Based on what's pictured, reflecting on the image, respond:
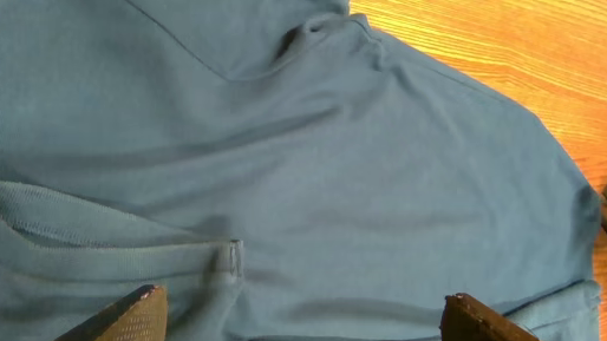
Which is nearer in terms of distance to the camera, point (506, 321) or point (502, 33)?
point (506, 321)

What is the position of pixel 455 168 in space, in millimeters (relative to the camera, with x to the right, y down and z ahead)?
(152, -2, 383)

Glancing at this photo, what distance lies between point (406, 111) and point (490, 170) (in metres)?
0.125

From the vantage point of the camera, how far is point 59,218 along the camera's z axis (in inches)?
8.87

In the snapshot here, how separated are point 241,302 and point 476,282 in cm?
24.2

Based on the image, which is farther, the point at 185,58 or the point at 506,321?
the point at 185,58

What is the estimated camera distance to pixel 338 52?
12.92 inches

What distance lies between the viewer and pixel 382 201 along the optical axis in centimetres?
33.6

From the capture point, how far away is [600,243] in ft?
1.617

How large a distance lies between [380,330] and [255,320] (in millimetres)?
111

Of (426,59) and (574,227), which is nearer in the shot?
(426,59)

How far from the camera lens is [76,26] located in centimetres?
24.2

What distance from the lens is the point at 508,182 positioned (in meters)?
0.419

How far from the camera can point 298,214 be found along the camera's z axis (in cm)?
29.7

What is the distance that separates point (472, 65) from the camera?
0.417 metres

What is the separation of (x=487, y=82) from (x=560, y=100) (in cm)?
14.5

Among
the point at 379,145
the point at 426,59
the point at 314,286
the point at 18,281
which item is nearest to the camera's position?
the point at 18,281

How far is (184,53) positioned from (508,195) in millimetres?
358

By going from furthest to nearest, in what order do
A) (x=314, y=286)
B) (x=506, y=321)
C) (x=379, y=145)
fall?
1. (x=379, y=145)
2. (x=314, y=286)
3. (x=506, y=321)

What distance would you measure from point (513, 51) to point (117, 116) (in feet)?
1.444

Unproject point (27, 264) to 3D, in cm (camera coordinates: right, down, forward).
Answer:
(-15.6, 5.3, 21.5)

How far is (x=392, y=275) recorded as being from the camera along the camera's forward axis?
0.330 m

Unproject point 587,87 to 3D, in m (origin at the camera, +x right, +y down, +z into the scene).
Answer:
(0.397, -0.115, 0.527)
